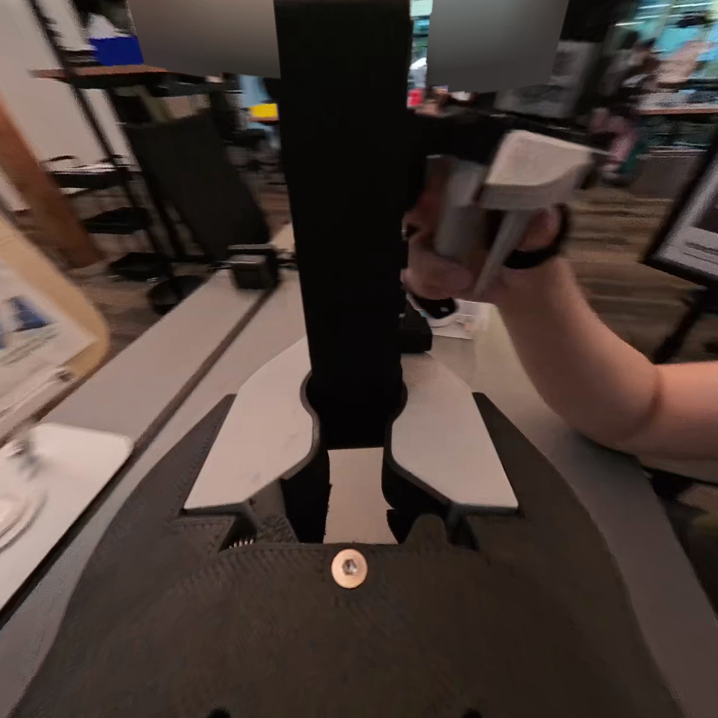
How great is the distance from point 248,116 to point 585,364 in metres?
5.405

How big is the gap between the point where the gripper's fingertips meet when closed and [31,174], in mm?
3125

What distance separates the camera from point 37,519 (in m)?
0.313

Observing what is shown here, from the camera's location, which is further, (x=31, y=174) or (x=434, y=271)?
(x=31, y=174)

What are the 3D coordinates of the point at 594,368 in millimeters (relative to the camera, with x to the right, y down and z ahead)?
(226, 9, 289)

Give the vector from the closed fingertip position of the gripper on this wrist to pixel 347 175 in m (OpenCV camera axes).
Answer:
(-0.002, -0.026, -0.085)

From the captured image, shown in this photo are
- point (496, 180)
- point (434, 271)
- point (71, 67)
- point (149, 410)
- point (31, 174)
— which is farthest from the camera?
point (31, 174)

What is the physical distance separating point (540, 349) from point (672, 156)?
4410mm

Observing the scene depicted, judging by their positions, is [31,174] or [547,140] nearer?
[547,140]

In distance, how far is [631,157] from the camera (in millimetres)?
3513

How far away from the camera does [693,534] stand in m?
0.376

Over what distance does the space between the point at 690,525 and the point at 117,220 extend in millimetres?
2813

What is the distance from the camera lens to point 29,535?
30.2 cm

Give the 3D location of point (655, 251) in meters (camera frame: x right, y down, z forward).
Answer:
(0.630, -0.228, 0.641)

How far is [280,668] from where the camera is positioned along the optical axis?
4.0 centimetres

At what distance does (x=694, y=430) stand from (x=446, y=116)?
36.1 centimetres

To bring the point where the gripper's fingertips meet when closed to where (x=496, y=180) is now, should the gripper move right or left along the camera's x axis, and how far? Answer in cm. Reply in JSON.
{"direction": "right", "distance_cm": 3.7}

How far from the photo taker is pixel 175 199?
30.56 inches

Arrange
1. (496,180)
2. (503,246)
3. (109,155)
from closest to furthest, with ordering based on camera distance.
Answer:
(496,180), (503,246), (109,155)

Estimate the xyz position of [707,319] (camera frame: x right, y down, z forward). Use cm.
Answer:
(190.6, -21.4, 164.6)

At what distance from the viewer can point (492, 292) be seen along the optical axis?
0.258 metres

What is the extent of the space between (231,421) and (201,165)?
1.093 meters

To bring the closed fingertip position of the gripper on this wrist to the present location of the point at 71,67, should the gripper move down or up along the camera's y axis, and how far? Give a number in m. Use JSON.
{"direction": "up", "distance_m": 1.196}

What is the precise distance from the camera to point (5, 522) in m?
0.305

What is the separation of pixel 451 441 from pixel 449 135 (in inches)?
5.61

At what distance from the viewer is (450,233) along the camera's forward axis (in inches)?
6.57
